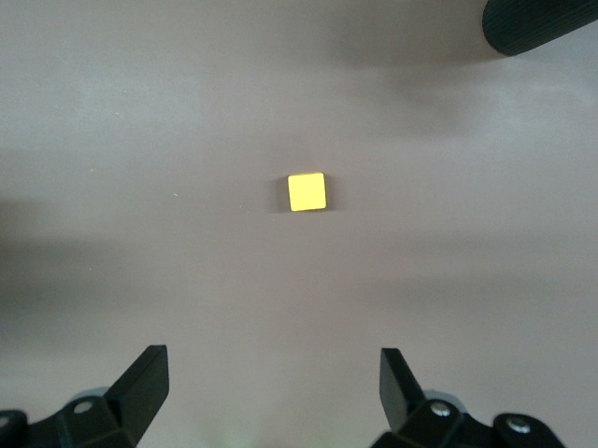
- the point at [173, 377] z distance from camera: 62 centimeters
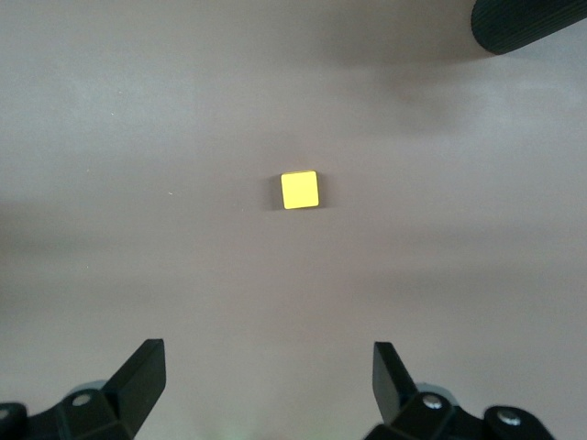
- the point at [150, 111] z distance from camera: 53 centimeters
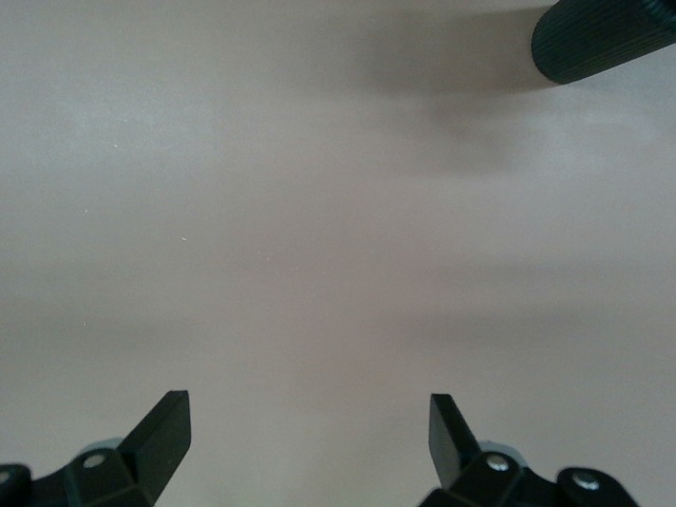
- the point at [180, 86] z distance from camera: 51 centimeters
